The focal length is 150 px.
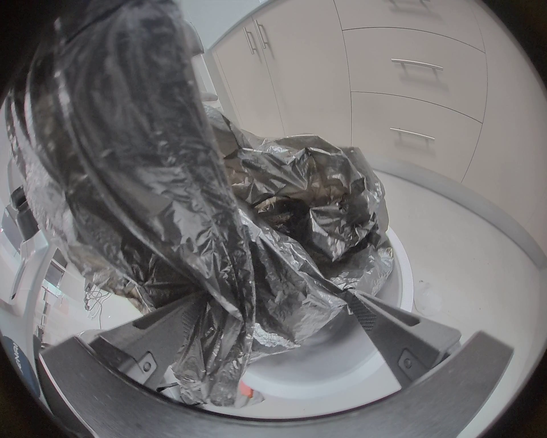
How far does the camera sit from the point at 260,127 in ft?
2.725

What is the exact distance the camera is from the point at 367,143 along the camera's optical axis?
0.480 meters

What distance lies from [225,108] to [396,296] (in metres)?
1.184

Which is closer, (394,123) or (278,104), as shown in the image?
(394,123)

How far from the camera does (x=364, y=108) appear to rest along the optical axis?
39.2 centimetres

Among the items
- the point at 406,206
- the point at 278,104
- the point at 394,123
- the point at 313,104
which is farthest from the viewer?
the point at 278,104

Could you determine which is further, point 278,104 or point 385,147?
point 278,104

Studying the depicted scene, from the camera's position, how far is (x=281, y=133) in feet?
2.502

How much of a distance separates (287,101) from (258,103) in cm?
21.1

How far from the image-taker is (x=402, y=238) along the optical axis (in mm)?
351

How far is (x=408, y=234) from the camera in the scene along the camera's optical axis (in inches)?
13.89

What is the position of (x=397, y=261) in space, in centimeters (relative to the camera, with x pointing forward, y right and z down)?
(11.7, 12.4, 4.2)

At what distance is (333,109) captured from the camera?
0.476m

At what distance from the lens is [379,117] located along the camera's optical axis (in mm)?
379

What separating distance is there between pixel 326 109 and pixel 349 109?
97 millimetres

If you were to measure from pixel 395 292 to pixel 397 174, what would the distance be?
2.099ft

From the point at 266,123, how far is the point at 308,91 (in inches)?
13.78

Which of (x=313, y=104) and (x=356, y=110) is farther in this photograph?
(x=313, y=104)

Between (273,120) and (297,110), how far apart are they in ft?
0.593

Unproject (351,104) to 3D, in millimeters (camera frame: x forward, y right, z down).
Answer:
(413, 287, -416)

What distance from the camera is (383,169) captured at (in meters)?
0.548

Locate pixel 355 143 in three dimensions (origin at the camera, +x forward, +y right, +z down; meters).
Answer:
(0.515, 0.339, -0.310)

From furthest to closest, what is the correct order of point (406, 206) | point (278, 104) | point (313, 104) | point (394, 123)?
point (278, 104), point (313, 104), point (406, 206), point (394, 123)
